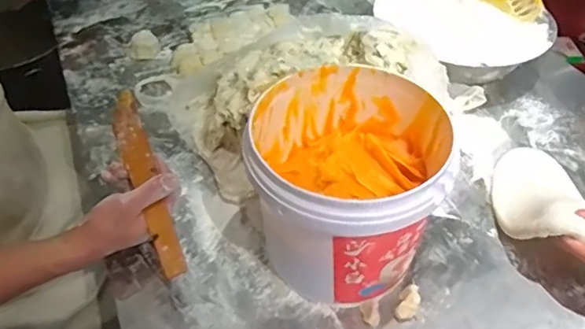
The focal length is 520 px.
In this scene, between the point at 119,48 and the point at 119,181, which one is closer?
the point at 119,181

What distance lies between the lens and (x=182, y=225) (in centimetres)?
65.5

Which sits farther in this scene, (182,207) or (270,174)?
(182,207)

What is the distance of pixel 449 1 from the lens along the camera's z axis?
2.943 ft

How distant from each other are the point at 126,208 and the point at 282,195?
0.21 metres

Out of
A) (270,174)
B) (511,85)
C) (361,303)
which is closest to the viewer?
(270,174)

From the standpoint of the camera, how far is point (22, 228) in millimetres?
726

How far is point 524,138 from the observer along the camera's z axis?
0.75 meters

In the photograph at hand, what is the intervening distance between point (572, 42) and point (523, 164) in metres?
1.72

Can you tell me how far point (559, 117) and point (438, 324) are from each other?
0.42m

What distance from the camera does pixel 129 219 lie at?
0.57 m

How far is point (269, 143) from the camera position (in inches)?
22.52

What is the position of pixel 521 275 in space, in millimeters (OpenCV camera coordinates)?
(266, 128, 598)

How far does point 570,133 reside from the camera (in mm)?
765

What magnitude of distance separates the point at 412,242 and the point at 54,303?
0.52m

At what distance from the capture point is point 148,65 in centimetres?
90.1

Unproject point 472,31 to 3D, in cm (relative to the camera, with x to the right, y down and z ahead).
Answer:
(28.9, -21.3, 82.8)

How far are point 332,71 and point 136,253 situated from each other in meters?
0.32

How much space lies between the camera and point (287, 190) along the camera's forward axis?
1.466 feet

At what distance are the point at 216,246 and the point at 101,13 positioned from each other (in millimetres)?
629

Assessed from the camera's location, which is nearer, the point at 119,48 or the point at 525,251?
the point at 525,251

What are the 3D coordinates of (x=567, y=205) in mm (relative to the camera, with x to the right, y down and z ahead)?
(300, 45, 563)

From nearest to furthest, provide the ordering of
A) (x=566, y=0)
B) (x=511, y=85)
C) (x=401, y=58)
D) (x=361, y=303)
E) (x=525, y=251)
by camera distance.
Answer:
(x=361, y=303) → (x=525, y=251) → (x=401, y=58) → (x=511, y=85) → (x=566, y=0)
